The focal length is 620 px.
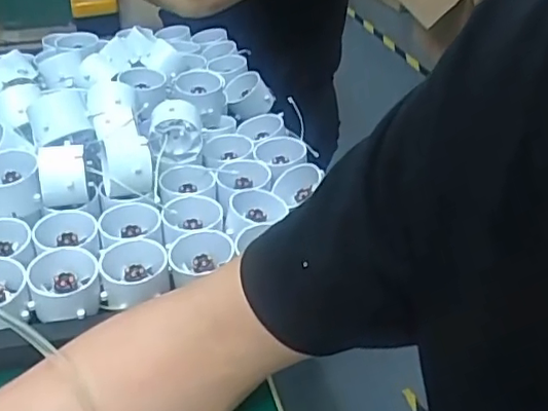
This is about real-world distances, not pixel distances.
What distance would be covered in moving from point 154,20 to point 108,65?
0.372 meters

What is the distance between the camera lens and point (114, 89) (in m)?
0.575

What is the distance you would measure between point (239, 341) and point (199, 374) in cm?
3.0

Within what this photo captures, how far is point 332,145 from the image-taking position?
1.150 metres

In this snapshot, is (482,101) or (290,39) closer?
(482,101)

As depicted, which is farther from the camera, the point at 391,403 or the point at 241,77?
the point at 241,77

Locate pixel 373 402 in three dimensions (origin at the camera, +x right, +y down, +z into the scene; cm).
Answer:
(9.6, 19.1, 60.4)

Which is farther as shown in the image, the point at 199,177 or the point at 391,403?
the point at 391,403

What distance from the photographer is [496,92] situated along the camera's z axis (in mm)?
263

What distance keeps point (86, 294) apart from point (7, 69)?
29.5cm

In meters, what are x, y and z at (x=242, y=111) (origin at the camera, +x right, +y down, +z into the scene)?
(-0.036, -0.106, 0.689)

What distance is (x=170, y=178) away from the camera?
0.536 meters

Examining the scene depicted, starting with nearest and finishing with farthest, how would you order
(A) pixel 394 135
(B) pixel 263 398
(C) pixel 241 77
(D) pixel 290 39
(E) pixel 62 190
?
(A) pixel 394 135
(B) pixel 263 398
(E) pixel 62 190
(C) pixel 241 77
(D) pixel 290 39

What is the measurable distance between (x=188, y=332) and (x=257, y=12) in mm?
614

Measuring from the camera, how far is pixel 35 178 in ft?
1.565

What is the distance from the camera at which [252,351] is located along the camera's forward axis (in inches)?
14.50

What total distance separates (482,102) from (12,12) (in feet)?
2.898

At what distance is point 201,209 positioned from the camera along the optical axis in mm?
509

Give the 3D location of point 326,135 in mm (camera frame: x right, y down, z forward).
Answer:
(95, -128, 1127)

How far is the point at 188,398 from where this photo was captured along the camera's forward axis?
1.163 feet

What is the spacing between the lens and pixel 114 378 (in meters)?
0.337

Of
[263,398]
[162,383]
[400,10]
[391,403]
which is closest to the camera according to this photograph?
[162,383]

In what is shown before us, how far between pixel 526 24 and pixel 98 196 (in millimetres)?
354
